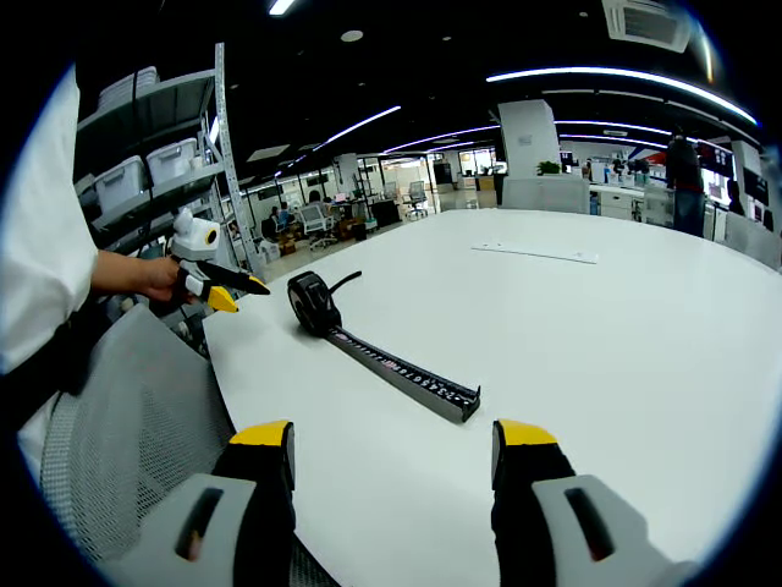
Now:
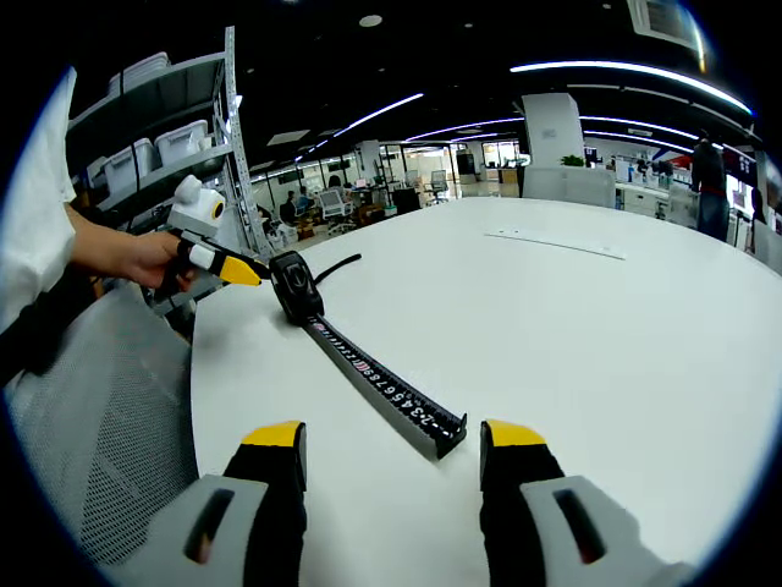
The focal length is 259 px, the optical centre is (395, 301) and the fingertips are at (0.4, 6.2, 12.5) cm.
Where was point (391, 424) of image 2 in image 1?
[423, 404]
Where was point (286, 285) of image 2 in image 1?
[309, 302]
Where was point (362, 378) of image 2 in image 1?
[393, 374]
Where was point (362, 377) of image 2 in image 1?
[393, 373]
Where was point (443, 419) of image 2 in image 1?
[463, 393]
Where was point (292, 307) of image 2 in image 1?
[314, 321]
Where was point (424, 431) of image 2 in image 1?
[451, 403]
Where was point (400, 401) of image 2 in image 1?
[427, 386]
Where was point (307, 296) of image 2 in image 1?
[326, 311]
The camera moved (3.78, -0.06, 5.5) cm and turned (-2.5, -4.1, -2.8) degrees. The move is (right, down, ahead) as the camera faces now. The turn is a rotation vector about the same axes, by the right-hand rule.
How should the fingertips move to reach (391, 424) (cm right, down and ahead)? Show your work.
Same point in image 1: (423, 404)
Lens distortion: small
Without the rotation = (423, 404) rotated by (2.5, 4.1, 2.8) degrees = (437, 394)
Parallax in x = 437 - 391 = 46 px
Pixels from centre = 437 - 395 = 42 px
Depth = (focal length * move right - pixels from centre * move ahead) / parallax = (259 * 3.78 - 42 * 5.5) / 46 = (979.02 - 231) / 46 = 748.02 / 46 = 16.3 cm
Right of the camera ~ -0.3 cm
Down from the camera ~ 8.4 cm
From the fingertips = (right, down, depth) - fingertips = (-0.3, 8.4, 16.3) - (0.4, 6.2, 12.5) = (-0.7, 2.2, 3.8) cm
Would closing now pinch that exact spot? no
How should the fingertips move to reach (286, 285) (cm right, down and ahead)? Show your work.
Same point in image 1: (309, 302)
Lens distortion: too large to triangulate
Estimated depth ~ 29.2 cm
Right of the camera ~ -13.2 cm
Down from the camera ~ -2.0 cm
From the fingertips = (right, down, depth) - fingertips = (-13.2, -2.0, 29.2) - (0.4, 6.2, 12.5) = (-13.6, -8.2, 16.7) cm
Would closing now pinch that exact spot? no
